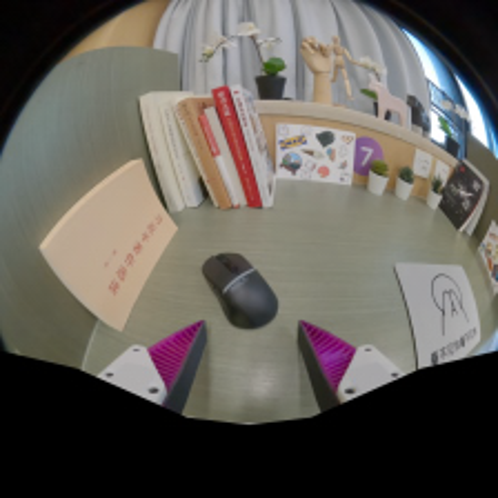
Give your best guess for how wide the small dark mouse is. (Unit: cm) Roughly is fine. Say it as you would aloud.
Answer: five centimetres
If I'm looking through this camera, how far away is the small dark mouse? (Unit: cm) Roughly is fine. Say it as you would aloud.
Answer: nineteen centimetres
